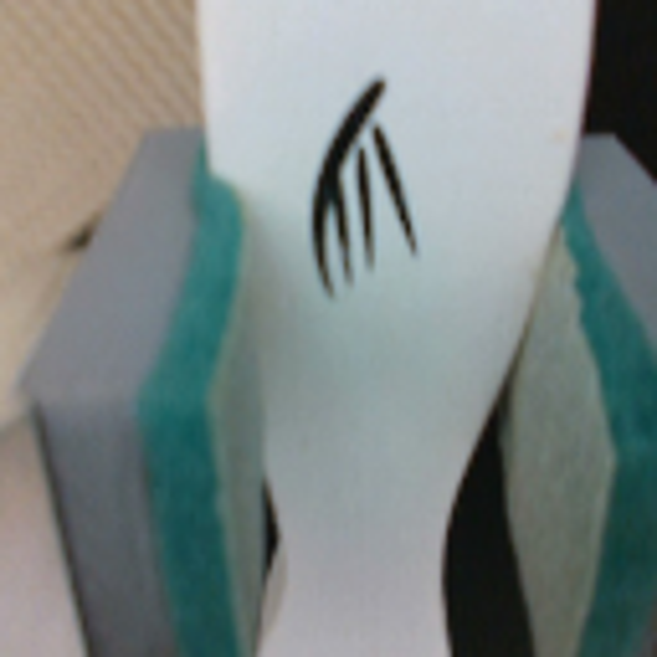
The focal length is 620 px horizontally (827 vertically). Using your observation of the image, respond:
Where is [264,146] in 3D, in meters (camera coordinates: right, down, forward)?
(-0.007, -0.015, 0.066)

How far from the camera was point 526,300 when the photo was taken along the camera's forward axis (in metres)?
0.072

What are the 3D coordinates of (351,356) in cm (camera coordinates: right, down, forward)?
(0.3, 0.2, 7.5)

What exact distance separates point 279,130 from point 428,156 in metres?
0.016

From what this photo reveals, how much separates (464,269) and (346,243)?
0.014 metres

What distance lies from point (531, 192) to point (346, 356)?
0.025 meters

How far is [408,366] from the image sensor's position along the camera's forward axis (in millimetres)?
76

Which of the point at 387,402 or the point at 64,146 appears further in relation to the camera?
the point at 64,146

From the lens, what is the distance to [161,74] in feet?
0.344

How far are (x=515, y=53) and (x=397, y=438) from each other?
0.120 ft

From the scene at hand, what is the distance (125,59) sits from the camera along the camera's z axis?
10.4 cm

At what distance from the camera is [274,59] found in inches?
2.49

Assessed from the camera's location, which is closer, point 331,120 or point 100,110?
point 331,120

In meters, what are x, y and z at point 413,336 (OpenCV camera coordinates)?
(0.010, 0.000, 0.074)

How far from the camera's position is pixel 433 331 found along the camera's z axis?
0.243 feet

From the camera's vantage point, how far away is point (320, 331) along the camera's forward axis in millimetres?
74

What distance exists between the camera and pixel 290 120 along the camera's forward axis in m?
0.065

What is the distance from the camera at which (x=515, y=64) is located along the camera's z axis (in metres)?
0.063

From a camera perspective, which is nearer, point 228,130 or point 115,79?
point 228,130

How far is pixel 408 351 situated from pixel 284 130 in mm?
24
